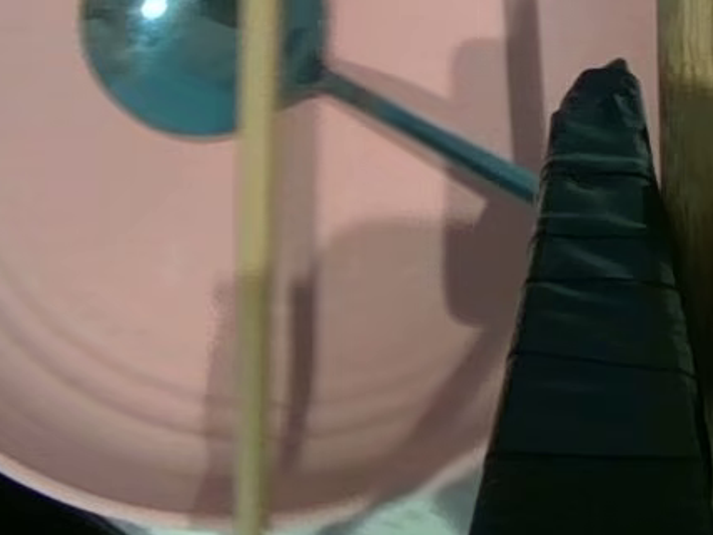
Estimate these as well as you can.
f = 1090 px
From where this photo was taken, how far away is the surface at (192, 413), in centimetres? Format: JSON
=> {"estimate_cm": 24.1}
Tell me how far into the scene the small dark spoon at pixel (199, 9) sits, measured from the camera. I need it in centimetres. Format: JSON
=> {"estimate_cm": 22.0}
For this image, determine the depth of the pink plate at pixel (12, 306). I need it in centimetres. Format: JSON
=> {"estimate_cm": 25.3}
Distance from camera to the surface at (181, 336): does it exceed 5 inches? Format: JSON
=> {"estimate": true}
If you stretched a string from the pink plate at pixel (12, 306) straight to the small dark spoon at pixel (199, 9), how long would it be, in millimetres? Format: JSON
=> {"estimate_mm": 79}
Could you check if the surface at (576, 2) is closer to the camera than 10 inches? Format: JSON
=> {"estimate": true}
